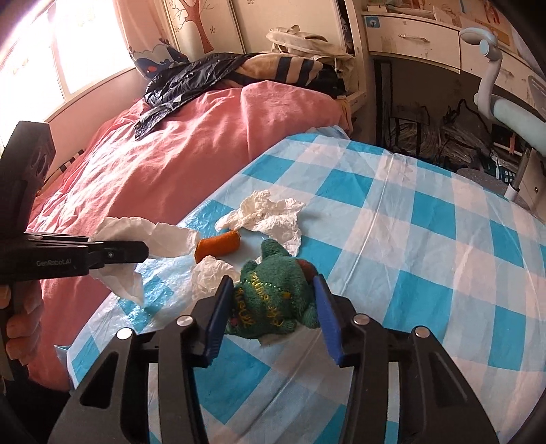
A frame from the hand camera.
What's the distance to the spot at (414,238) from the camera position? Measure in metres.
About 0.161 m.

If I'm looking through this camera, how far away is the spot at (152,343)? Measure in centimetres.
The spot at (152,343) sits about 6.2 cm away.

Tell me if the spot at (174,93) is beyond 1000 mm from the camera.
no

